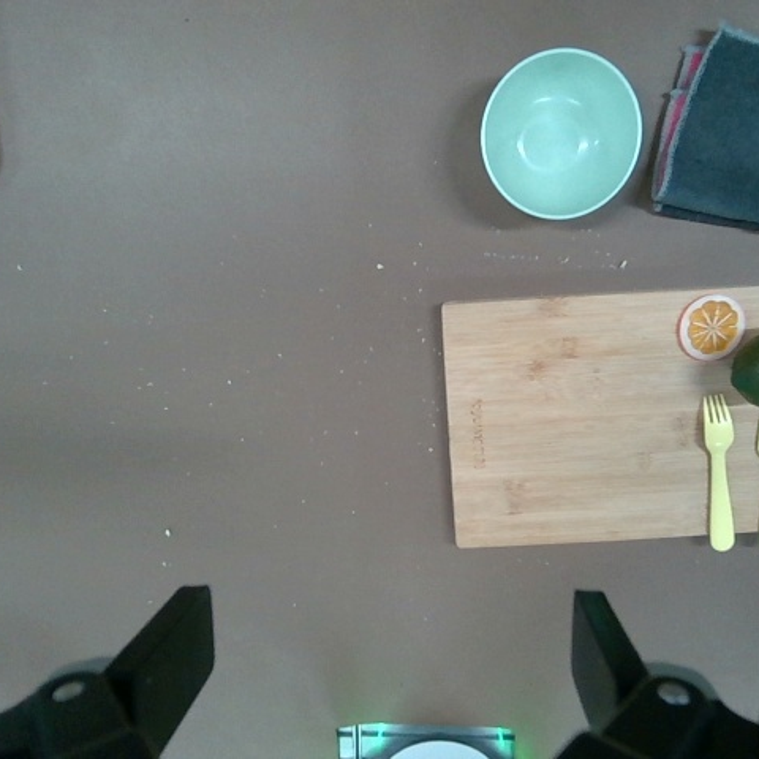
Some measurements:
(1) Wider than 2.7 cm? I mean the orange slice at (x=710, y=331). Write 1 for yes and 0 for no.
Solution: 1
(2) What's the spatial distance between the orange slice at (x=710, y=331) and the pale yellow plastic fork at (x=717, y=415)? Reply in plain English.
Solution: 7.6 cm or so.
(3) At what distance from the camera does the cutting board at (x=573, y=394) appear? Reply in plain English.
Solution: It's roughly 54.7 cm from the lens.
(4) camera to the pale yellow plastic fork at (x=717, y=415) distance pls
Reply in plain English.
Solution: It's about 54.3 cm away.
